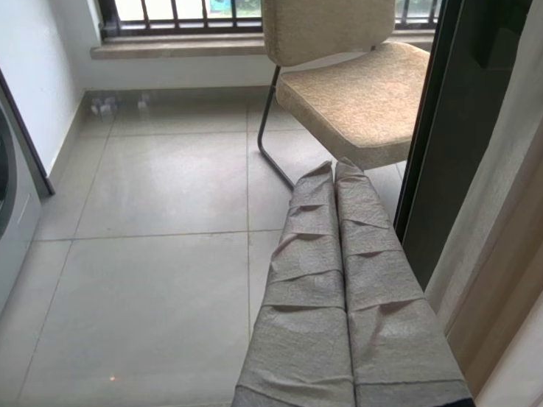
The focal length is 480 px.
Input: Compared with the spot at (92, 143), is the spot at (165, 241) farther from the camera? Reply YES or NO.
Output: NO.
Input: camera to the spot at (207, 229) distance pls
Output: 163 centimeters.
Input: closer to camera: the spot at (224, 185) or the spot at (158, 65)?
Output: The spot at (224, 185).
